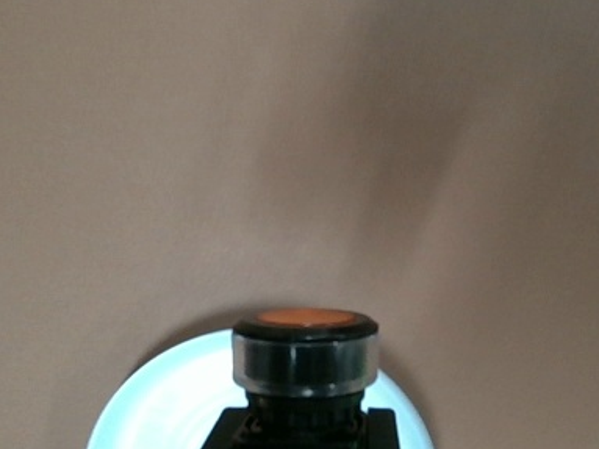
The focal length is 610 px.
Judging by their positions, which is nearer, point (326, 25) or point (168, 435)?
point (326, 25)

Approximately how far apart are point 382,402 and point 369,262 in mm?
73

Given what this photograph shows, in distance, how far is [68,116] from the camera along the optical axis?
12.27 inches

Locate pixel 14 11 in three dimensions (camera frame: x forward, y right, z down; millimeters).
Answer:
(306, -138, -104)

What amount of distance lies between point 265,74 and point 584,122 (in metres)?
0.162

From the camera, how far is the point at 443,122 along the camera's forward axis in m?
0.301

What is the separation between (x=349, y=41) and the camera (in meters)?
0.298

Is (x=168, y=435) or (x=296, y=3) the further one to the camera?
(x=168, y=435)

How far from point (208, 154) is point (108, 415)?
5.66 inches

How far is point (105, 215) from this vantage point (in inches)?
12.49

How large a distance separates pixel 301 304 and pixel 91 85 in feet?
0.499

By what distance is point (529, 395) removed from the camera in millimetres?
318

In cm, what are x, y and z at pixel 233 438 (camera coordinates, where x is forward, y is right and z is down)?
(14.1, -1.5, 5.0)

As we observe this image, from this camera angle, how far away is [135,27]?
0.304m

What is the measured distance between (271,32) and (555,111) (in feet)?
0.484

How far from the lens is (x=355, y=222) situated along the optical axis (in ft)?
1.019

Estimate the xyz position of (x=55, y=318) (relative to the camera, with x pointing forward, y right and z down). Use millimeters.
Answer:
(326, -128, 49)

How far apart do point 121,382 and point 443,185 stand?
7.86 inches

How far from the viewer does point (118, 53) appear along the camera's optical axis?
0.306m

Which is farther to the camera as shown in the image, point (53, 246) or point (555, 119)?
point (53, 246)

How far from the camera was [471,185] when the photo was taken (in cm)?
30.4
